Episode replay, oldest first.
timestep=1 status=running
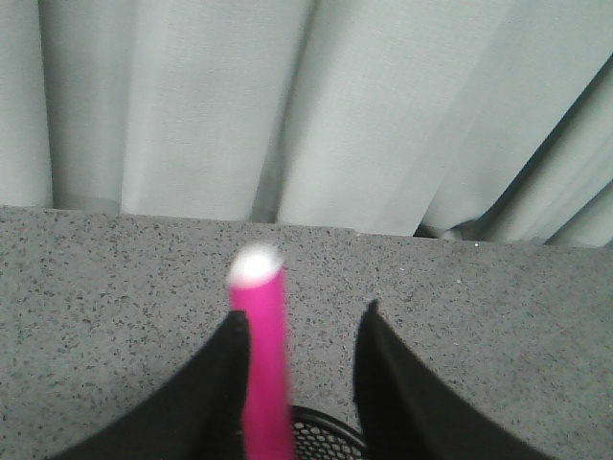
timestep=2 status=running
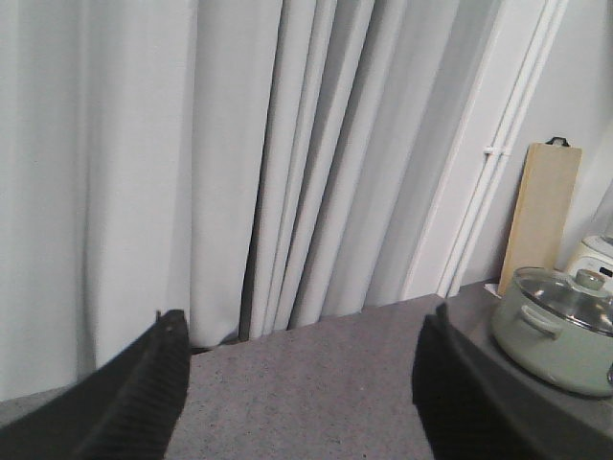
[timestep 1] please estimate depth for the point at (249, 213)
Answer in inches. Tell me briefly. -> Looks like 13.5 in.
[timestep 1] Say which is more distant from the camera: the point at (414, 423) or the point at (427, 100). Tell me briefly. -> The point at (427, 100) is farther.
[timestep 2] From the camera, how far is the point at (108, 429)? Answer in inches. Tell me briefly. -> About 2.6 in.
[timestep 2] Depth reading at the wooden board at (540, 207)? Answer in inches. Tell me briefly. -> About 46.2 in from the camera.
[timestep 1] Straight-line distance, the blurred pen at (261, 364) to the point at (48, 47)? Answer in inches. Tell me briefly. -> Just about 9.1 in.
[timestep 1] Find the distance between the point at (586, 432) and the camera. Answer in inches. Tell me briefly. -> Somewhere near 12.6 in.
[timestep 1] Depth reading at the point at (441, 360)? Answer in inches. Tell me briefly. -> Looks like 12.5 in.
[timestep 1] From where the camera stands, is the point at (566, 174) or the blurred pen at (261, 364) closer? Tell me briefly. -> The blurred pen at (261, 364), I think.
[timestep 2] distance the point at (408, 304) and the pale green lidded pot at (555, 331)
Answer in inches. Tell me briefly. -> They're about 11.3 in apart.
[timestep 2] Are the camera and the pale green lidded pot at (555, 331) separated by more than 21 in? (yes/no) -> yes
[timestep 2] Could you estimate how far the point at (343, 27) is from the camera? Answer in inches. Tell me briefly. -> Maybe 26.2 in.
